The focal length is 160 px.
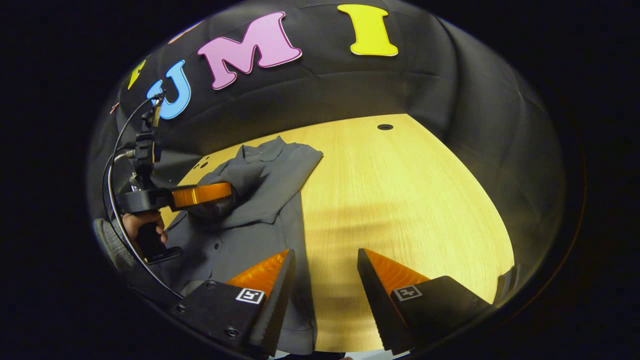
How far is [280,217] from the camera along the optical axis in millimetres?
276

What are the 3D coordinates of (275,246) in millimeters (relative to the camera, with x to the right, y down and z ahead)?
(-74, 114, 235)

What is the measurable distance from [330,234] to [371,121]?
0.486m

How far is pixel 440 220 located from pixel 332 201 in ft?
0.640

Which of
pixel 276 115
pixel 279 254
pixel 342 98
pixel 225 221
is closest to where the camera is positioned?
pixel 279 254

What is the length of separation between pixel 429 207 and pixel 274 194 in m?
0.286

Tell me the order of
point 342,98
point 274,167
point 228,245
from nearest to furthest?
point 228,245 < point 274,167 < point 342,98

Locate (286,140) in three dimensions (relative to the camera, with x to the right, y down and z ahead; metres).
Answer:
(-0.131, -0.188, 0.573)

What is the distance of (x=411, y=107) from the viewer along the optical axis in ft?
1.652

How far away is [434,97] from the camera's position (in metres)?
0.411

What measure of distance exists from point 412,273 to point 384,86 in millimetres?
614

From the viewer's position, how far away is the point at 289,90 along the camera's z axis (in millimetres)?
466

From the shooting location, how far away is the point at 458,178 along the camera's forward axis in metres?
0.239

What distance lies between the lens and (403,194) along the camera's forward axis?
0.257 meters

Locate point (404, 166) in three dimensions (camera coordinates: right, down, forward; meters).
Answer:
(0.180, -0.044, 0.312)

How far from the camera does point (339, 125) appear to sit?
0.558 meters

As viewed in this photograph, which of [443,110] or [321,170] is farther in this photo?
[443,110]

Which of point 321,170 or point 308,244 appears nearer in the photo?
point 308,244

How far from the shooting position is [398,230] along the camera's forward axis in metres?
0.210

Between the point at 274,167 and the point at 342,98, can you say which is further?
the point at 342,98

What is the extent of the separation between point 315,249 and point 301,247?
0.070 ft

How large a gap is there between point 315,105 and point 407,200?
1.626 feet

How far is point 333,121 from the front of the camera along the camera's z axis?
60.5cm
